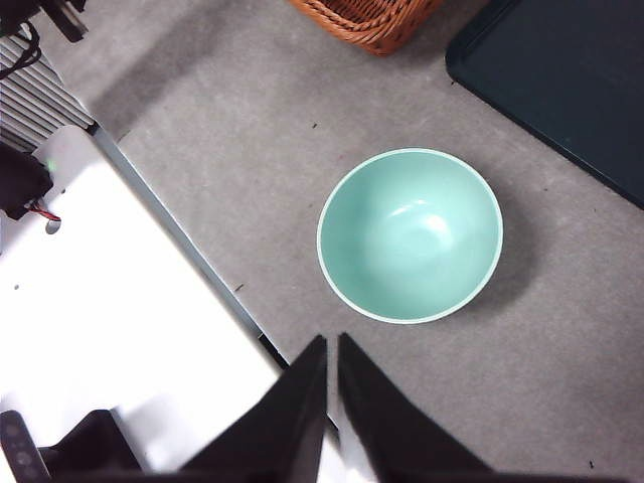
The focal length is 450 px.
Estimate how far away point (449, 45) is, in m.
0.384
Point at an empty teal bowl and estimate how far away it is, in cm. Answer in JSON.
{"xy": [411, 234], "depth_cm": 34.7}
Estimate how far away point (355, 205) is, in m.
0.333
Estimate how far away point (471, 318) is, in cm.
32.0
